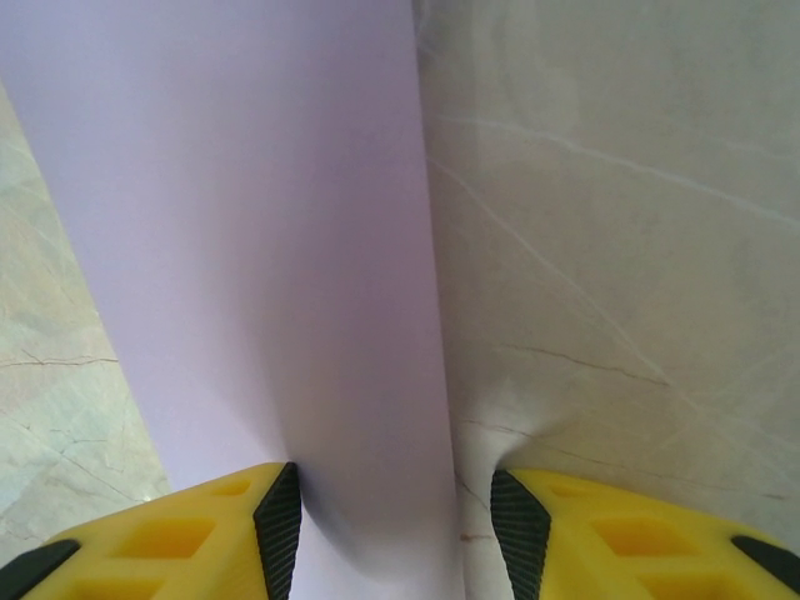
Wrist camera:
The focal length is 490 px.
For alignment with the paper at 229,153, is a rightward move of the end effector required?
no
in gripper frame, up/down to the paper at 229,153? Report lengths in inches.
In the gripper's frame, the paper at 229,153 sits relative to its pointing line, up or down, at 2in up.
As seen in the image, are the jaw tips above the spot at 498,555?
Yes.
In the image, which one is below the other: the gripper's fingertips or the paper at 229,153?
The gripper's fingertips appear below the paper at 229,153 in the image.
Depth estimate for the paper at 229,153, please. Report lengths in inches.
The paper at 229,153 lies at roughly 3in from the camera.
